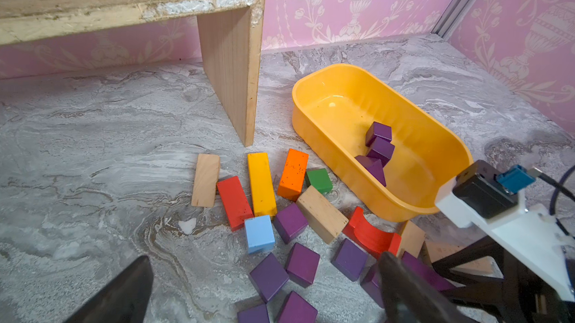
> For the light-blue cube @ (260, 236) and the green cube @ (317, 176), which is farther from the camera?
The green cube is the farther one.
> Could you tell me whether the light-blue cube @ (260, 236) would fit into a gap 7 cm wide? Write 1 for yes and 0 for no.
1
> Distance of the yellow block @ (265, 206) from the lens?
I'd say 29.1 cm.
